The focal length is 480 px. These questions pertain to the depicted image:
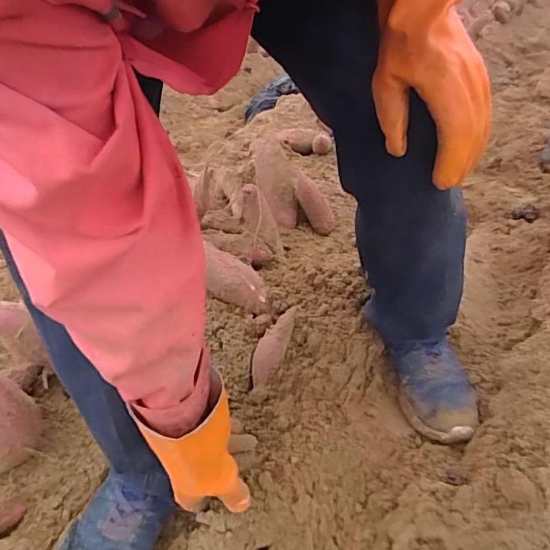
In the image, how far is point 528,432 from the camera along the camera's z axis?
540mm

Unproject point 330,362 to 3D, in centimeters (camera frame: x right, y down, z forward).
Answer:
(8.1, 12.4, 70.0)

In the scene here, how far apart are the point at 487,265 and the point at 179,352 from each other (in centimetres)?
72.5

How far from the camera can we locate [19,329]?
2.217 ft

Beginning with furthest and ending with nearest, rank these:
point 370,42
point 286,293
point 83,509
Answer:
point 286,293 > point 83,509 > point 370,42

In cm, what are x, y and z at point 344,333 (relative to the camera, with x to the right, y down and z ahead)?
(10.7, 8.8, 73.7)

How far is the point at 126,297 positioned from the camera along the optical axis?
32.6 cm

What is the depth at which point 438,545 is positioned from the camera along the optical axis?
18.14 inches

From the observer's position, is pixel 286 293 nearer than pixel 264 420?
No

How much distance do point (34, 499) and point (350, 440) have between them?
15.63 inches

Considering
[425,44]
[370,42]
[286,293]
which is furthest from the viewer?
[286,293]

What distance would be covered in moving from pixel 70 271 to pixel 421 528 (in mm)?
399

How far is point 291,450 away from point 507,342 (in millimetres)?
385

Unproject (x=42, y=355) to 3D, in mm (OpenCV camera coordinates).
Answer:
(-333, 113, 698)

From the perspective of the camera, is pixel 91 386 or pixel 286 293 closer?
pixel 91 386

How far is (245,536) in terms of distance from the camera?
53.9cm

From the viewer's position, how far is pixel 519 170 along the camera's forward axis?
121.7 cm

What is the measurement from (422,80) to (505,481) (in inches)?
15.52

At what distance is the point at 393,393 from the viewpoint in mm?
699

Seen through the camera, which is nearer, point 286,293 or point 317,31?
point 317,31

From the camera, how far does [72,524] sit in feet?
1.917

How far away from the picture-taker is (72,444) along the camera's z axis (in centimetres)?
66.7

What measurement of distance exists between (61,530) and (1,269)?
512 millimetres
